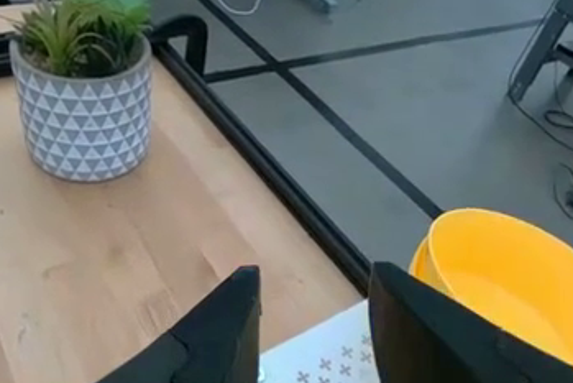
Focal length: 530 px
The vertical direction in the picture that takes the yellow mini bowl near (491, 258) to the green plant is up.
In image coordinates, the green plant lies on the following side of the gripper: left.
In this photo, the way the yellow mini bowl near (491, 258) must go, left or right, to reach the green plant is left.
